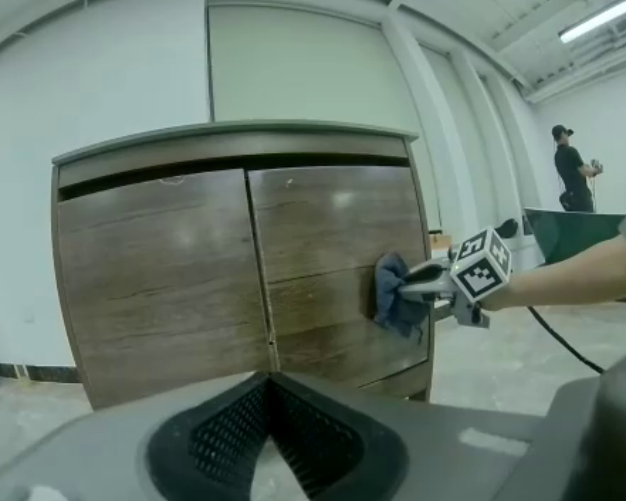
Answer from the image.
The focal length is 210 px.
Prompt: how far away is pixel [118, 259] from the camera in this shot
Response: The camera is 254 millimetres from pixel [118, 259].

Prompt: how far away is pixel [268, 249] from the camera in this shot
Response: The camera is 344 millimetres from pixel [268, 249].

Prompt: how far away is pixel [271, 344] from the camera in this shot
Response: The camera is 337 millimetres from pixel [271, 344].

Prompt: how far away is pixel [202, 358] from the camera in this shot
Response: The camera is 295 millimetres from pixel [202, 358].

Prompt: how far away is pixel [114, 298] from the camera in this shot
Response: The camera is 245 millimetres from pixel [114, 298].

